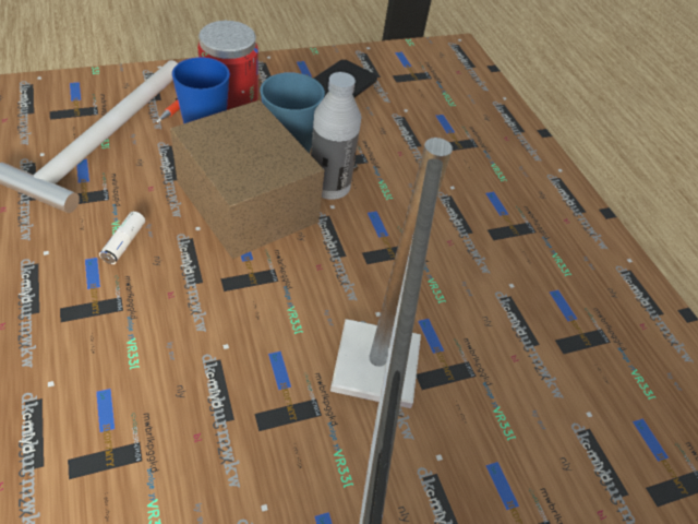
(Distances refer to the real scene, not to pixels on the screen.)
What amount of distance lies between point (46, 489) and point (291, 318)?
29.2cm

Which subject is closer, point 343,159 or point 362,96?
point 343,159

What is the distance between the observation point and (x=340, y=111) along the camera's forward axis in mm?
733

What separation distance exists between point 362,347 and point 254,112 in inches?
13.08

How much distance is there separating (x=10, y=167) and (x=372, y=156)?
0.476m

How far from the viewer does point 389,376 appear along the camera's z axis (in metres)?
0.401

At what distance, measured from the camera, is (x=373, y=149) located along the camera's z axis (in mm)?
907

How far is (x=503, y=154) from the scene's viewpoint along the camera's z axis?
3.056 feet

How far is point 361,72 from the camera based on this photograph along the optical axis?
101.3 cm

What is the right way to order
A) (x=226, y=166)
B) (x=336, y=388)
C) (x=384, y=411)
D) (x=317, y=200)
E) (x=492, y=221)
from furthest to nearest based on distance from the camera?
(x=492, y=221), (x=317, y=200), (x=226, y=166), (x=336, y=388), (x=384, y=411)

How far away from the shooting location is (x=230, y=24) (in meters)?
0.879

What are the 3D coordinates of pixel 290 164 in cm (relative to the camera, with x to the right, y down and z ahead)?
(-6.9, -11.5, 73.0)

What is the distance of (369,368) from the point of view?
25.77 inches

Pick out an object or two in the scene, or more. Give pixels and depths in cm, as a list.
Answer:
- hammer (80,149): 80.7 cm
- box (247,177): 70.8 cm
- cup (293,97): 86.0 cm

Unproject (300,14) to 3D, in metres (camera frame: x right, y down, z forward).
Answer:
(-0.194, -0.988, 2.473)

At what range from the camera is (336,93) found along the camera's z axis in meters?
0.719

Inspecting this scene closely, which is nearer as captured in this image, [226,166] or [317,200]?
[226,166]

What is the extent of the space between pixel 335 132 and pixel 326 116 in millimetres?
22
